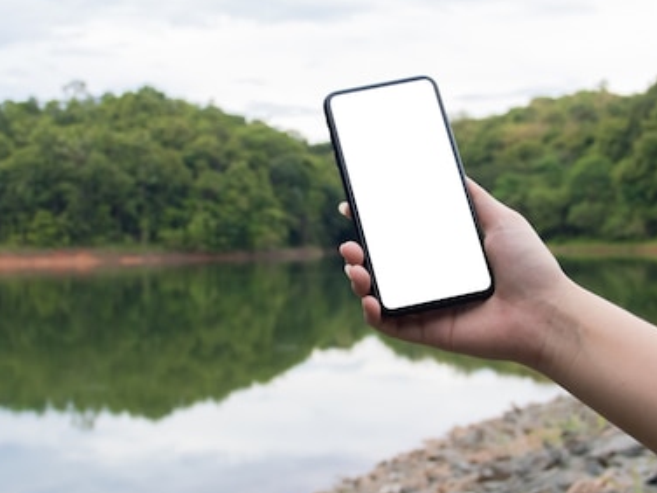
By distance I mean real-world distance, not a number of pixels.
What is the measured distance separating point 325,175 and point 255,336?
4029 cm

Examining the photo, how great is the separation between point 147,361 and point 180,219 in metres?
39.8

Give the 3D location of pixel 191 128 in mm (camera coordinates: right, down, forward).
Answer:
(-7929, -6816, 59981)

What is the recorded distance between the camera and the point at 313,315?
899 inches

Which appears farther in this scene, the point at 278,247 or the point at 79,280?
the point at 278,247

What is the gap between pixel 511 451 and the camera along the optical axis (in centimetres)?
744

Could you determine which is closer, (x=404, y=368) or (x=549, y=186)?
(x=404, y=368)

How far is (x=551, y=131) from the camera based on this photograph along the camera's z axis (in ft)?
202

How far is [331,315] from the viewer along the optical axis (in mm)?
22773

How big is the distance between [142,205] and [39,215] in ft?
17.7

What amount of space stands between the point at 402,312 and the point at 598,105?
63907mm

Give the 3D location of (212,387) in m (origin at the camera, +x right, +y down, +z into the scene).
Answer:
(-1.46, 1.77, 13.01)

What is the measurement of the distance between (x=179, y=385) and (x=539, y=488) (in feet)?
27.6

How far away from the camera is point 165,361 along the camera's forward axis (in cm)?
1538

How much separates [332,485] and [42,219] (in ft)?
151

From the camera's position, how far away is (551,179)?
53.7 metres

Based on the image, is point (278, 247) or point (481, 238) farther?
point (278, 247)

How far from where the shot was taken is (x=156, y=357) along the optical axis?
15712 millimetres

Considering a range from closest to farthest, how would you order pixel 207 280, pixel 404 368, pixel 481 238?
1. pixel 481 238
2. pixel 404 368
3. pixel 207 280

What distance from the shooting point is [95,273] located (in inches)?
1867

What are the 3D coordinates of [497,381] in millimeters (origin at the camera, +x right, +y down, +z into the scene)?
(2075, 1671, 12929)

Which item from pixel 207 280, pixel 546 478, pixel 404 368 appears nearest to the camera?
pixel 546 478

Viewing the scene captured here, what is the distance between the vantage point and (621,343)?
917 mm
